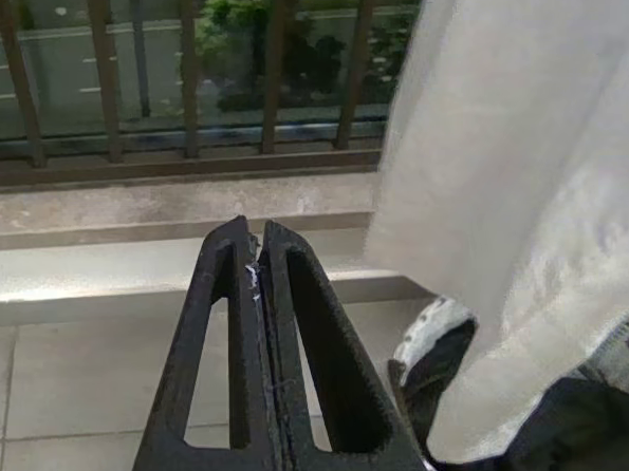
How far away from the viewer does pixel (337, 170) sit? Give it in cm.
122.5 centimetres
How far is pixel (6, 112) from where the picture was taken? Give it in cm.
105.4 centimetres
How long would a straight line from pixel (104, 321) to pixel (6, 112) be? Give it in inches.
17.6 inches
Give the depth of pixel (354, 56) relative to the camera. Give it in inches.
43.0 inches
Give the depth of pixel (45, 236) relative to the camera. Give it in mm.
1086 millimetres
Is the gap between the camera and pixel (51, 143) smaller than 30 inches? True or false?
False
